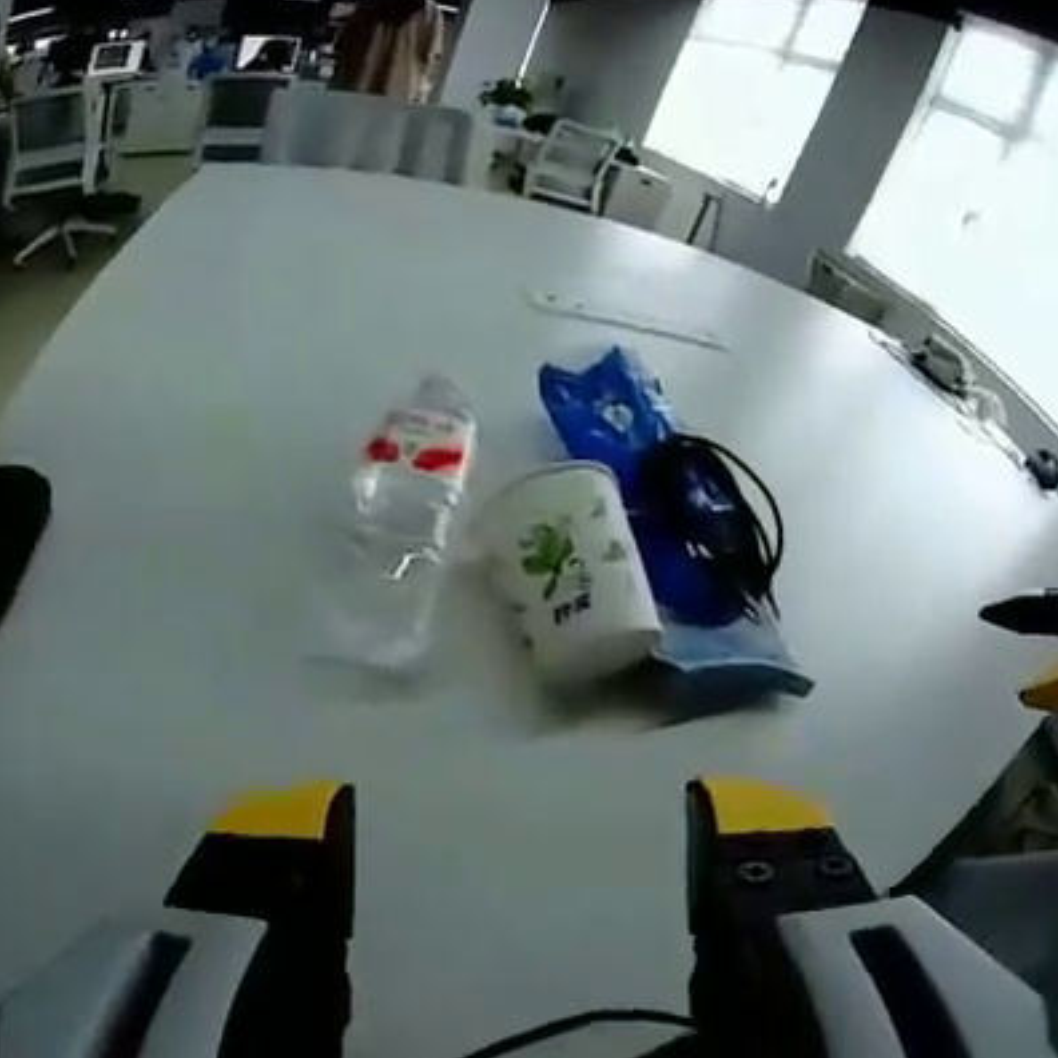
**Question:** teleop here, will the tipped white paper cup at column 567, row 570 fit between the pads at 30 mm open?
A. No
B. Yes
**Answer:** A. No

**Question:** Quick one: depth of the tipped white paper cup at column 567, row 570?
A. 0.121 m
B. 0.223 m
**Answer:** B. 0.223 m

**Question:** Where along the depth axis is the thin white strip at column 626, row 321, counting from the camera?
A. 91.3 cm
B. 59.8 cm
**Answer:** B. 59.8 cm

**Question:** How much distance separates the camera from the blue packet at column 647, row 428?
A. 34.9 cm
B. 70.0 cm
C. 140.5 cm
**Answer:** A. 34.9 cm

